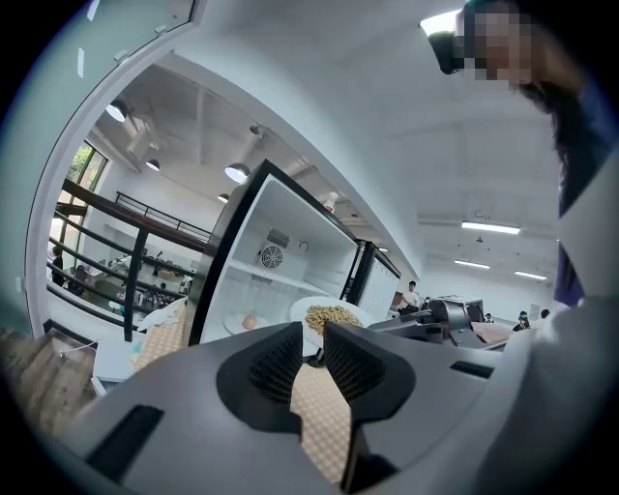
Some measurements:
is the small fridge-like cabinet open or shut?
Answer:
it's open
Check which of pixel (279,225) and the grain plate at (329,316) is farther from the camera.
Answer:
pixel (279,225)
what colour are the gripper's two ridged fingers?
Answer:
black
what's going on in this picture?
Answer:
a gripper with two ridged fingers is in front of an open cabinet with a white interior and a plate of small tan pieces, in a big bright room with railings and a few people in the background.
